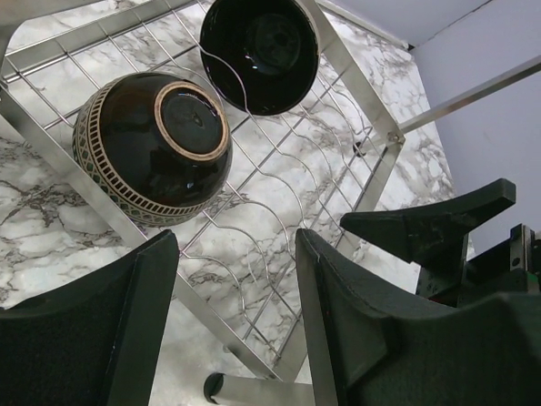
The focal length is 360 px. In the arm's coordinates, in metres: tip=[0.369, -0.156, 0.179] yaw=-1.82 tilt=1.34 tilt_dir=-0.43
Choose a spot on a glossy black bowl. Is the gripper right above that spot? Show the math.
Glossy black bowl: pixel (152, 139)
Where the gripper would land: (111, 284)
Offset right in the picture ≈ -0.020 m (measured parallel to the ground, though from here the point appears right of the landing spot)
Offset up in the picture ≈ 0.068 m
Picture right, in the arm's axes = (cos(yaw), sin(yaw)) = (cos(-1.82), sin(-1.82)) = (-0.247, -0.969)
Picture up, in the arm's axes = (-sin(yaw), cos(yaw)) = (0.969, -0.247)
Move = offset right × picture right + offset up × picture up = -0.020 × (-0.247, -0.969) + 0.068 × (0.969, -0.247) = (0.071, 0.003) m
New position = tip + move = (0.369, -0.156) + (0.071, 0.003) = (0.440, -0.153) m
Length of the move = √(0.071² + 0.003²) = 0.071 m
Lined up (within 0.02 m)? 0.071 ≥ 0.02, so no
